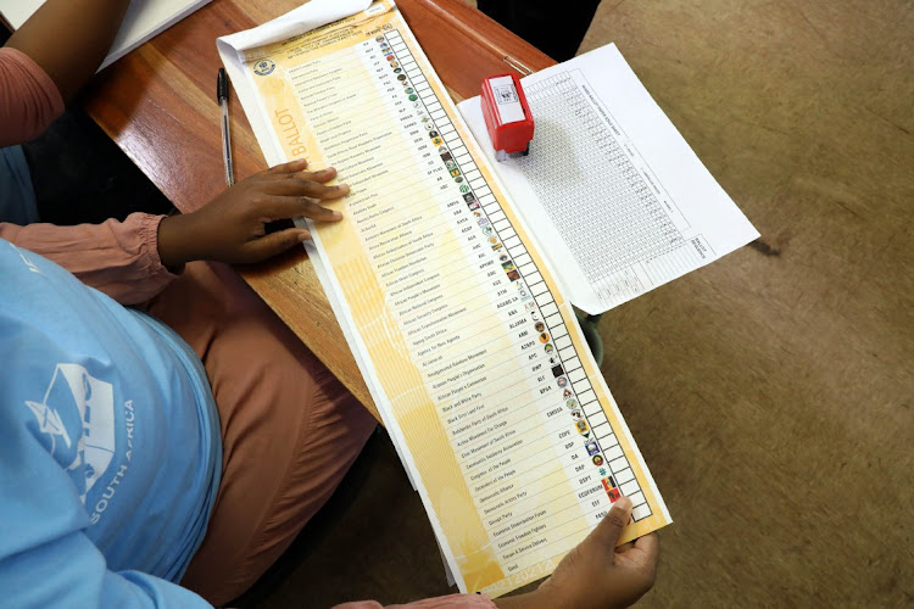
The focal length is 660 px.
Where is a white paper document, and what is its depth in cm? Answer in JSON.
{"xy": [612, 183], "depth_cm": 64.1}
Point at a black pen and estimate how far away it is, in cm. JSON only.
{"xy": [224, 124], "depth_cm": 67.2}
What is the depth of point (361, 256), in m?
0.617
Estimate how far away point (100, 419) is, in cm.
53.1
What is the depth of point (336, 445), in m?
0.727
